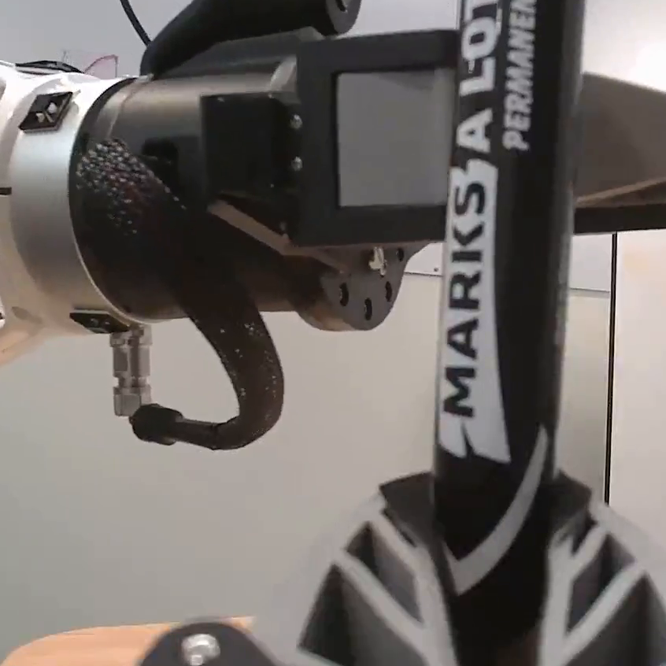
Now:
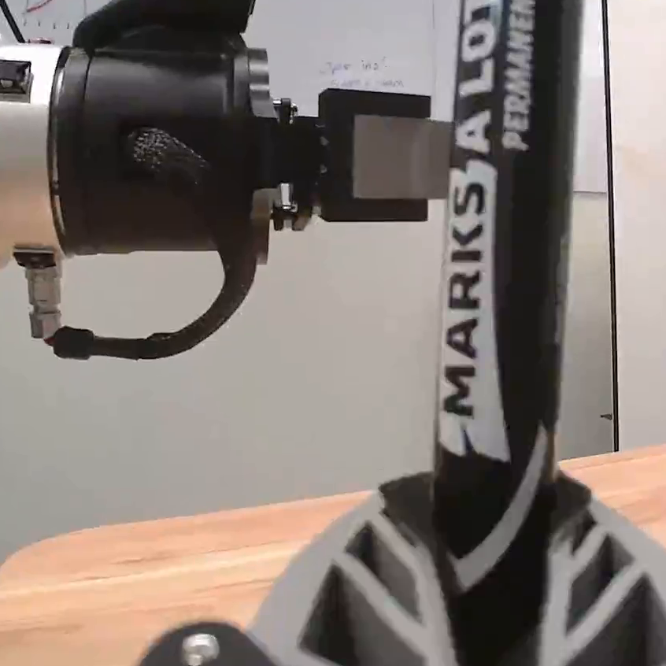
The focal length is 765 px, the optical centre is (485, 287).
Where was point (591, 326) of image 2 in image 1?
[586, 419]
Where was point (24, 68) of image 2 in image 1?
moved
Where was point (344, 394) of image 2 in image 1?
[337, 477]
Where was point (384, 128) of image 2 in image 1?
moved
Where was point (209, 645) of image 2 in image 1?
on the gripper
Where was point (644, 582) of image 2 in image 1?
on the gripper
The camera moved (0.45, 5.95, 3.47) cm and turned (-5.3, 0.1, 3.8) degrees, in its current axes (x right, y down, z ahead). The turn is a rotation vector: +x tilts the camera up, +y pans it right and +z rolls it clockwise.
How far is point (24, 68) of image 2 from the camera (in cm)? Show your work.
In image 1: it moved, so can't triangulate
Depth ~ 22.7 cm
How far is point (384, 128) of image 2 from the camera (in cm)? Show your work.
In image 1: it moved, so can't triangulate
Depth ~ 22.6 cm
